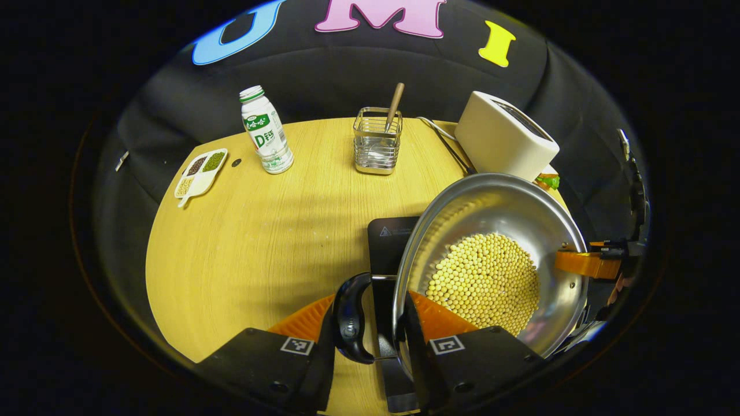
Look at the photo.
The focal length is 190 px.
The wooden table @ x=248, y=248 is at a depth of 24.4 centimeters.
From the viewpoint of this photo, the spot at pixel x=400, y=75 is 36.9 centimeters away.
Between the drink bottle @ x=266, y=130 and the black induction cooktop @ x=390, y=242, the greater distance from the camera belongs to the drink bottle.
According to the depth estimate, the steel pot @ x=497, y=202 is 18.9 centimeters from the camera.
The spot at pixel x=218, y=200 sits 29.5 centimeters from the camera.
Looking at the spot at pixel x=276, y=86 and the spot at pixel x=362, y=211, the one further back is the spot at pixel x=276, y=86.
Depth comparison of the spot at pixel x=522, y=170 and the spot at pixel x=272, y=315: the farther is the spot at pixel x=522, y=170.
